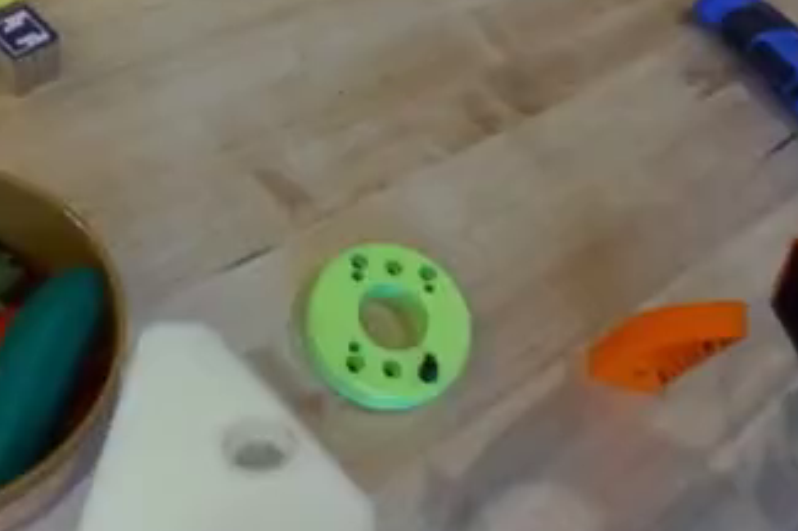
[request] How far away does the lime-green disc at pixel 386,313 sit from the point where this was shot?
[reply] 476 mm
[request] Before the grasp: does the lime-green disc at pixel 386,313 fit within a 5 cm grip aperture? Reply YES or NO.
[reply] NO
